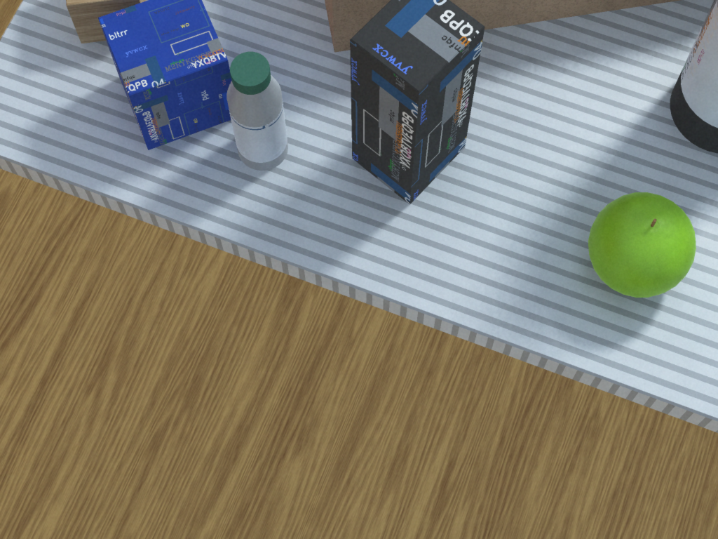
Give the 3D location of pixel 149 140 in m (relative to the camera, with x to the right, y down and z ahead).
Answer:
(-0.176, -0.108, 1.043)

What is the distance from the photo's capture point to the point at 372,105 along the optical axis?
0.937 meters

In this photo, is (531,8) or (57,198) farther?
(57,198)

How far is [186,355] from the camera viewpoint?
1847mm

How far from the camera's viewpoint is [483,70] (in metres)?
1.084

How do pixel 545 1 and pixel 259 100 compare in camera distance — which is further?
pixel 545 1

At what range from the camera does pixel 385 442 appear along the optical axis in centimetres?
179.8

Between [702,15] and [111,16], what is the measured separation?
1.693ft

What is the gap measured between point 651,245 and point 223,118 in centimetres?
37.4

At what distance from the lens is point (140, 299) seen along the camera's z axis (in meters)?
1.880

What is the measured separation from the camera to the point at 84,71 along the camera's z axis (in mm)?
1085

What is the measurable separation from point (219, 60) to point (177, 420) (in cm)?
92.9

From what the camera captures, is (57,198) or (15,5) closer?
(57,198)

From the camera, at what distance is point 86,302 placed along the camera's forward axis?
6.163 feet

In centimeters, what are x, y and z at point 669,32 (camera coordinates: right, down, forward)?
(27.4, -20.9, 109.7)

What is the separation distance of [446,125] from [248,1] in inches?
9.95

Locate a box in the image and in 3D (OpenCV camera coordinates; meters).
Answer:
[413,91], at (0.038, -0.124, 0.867)

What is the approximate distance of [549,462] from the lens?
178.6 centimetres
